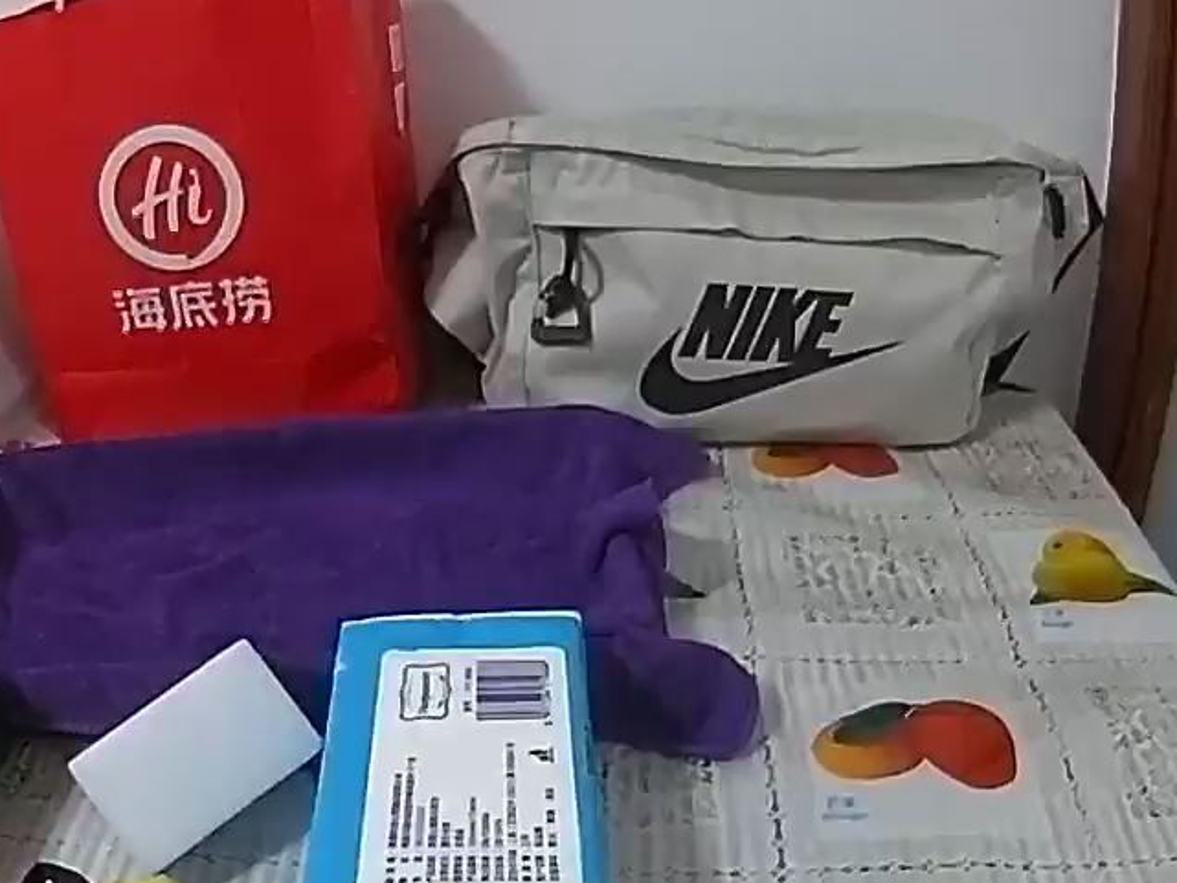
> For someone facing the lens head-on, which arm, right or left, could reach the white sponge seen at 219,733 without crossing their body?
Right.
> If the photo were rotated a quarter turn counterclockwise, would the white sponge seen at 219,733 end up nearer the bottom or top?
Bottom.
